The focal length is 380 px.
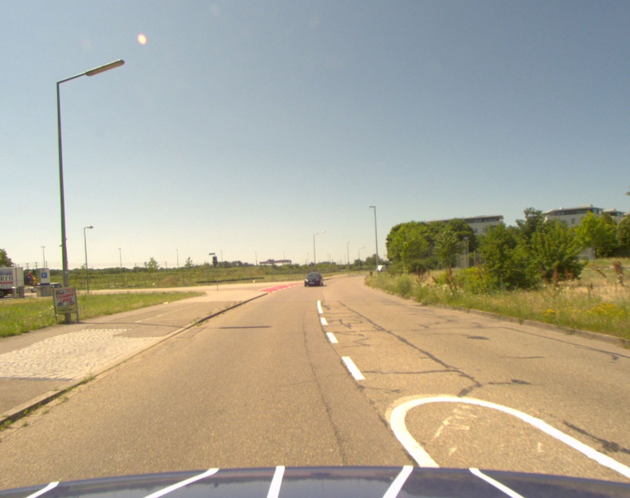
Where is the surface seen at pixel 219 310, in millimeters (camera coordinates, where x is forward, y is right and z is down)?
(16140, -4277, 2723)

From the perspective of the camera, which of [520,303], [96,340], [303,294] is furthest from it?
[303,294]

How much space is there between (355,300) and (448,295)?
6344mm

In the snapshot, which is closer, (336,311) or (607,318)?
(607,318)

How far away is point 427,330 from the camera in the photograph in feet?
34.3

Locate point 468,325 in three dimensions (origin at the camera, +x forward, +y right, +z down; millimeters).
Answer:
(11251, 4366, 2260)

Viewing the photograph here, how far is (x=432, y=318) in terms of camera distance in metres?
13.3

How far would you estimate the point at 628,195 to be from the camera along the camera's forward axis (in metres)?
22.5

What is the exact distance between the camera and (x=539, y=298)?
548 inches

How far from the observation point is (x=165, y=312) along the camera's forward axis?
15841 mm

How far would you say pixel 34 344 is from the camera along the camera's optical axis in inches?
347

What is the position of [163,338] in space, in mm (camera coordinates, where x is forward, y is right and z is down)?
(9576, -4063, 2384)

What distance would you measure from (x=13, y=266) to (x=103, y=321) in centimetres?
4227

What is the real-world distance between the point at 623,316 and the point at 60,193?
16.4 m

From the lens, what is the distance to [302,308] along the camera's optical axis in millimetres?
17235

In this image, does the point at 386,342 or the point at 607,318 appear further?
the point at 607,318

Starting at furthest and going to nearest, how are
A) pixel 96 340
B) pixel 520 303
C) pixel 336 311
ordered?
pixel 336 311
pixel 520 303
pixel 96 340

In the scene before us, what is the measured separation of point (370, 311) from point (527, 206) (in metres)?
56.6

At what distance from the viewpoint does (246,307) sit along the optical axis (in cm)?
1829

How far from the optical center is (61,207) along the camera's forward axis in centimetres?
1221

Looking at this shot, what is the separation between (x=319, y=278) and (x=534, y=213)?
40232 millimetres

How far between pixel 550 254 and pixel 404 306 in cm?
671

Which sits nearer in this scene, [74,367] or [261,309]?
[74,367]
